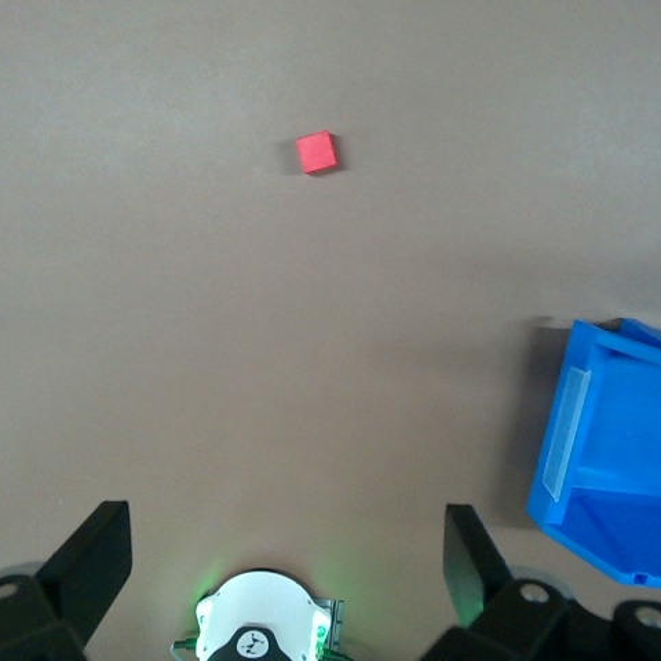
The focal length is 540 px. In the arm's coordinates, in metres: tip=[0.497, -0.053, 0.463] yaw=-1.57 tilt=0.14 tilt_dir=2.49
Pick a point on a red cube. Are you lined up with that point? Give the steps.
Red cube: at (316, 148)
Where the gripper would land: (344, 318)
Gap right in the picture ≈ -0.025 m
Gap up in the picture ≈ 0.170 m
Picture right, in the arm's axes = (cos(yaw), sin(yaw)) = (cos(-1.57), sin(-1.57)) = (0.001, -1.000)
Picture up, in the arm's axes = (-sin(yaw), cos(yaw)) = (1.000, 0.001)
Move = gap right × picture right + gap up × picture up = -0.025 × (0.001, -1.000) + 0.170 × (1.000, 0.001) = (0.170, 0.025) m
Target = tip + move = (0.497, -0.053) + (0.170, 0.025) = (0.667, -0.028) m
Length of the move = √(0.170² + 0.025²) = 0.172 m
Lined up (within 0.02 m)? 0.172 ≥ 0.02, so no
